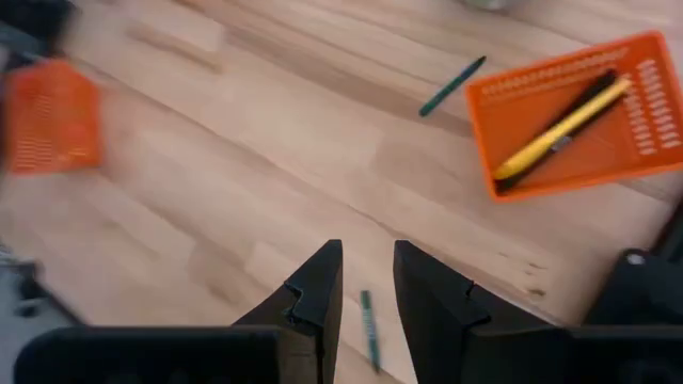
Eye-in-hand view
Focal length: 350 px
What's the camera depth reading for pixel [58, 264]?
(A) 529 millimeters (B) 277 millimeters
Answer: A
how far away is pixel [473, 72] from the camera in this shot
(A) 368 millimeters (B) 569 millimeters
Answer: A
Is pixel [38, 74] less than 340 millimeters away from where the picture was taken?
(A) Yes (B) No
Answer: B
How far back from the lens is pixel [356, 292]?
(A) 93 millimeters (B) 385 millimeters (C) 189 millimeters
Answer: B
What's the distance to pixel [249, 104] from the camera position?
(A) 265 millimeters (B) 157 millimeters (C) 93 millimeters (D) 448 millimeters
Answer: D
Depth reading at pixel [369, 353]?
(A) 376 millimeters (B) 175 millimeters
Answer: A
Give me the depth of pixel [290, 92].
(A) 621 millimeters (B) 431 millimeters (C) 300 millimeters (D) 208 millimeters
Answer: B
